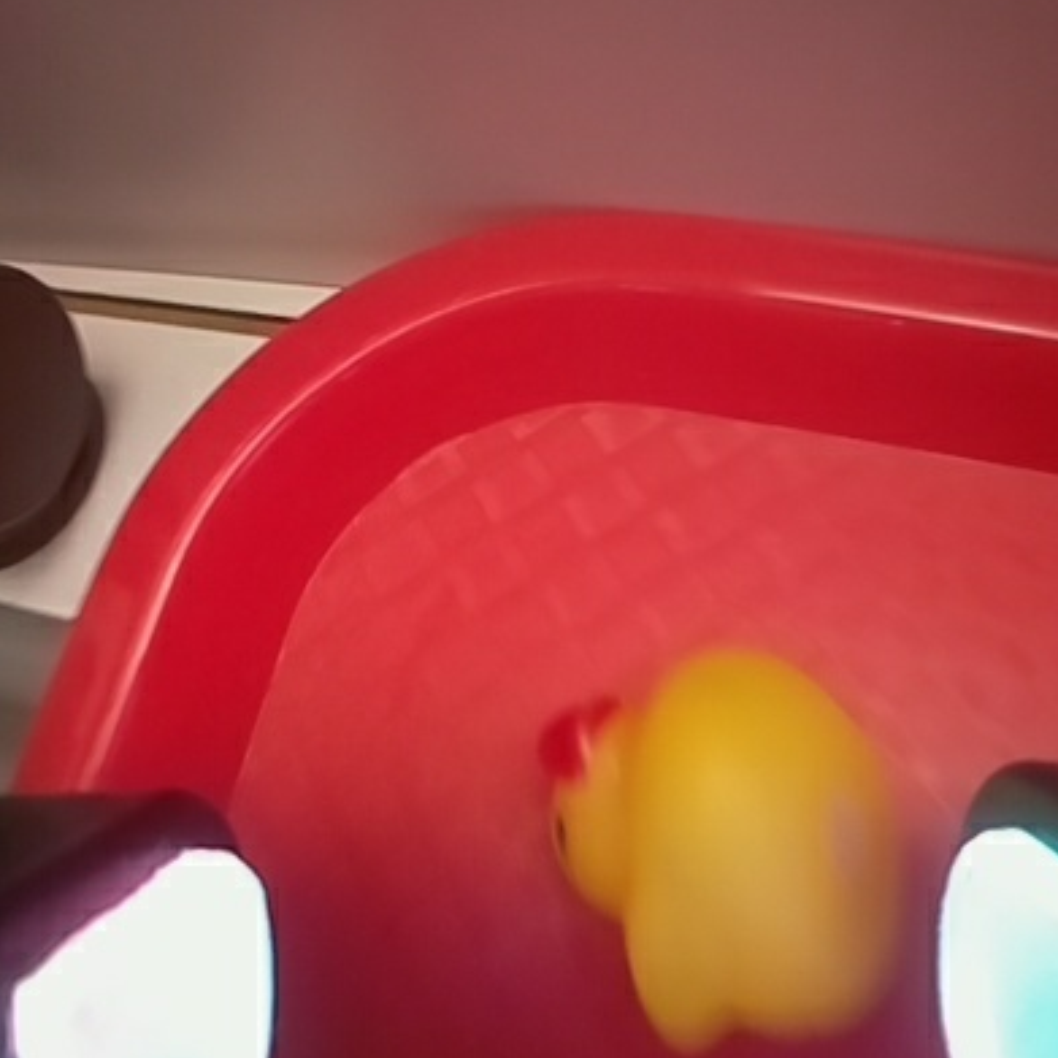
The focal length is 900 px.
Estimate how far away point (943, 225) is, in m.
0.102
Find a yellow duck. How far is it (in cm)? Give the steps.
Position in the image: (726, 818)
Edges: (663, 682), (818, 1031)
Apparent size = √((818 - 663)² + (1031 - 682)²) = 382 px
Physical size ≈ 3.1 cm
Distance from the camera = focal length · physical size / apparent size = 900 · 3.1 / 382 = 7.3 cm
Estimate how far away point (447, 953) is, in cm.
9.7
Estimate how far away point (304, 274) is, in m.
0.135
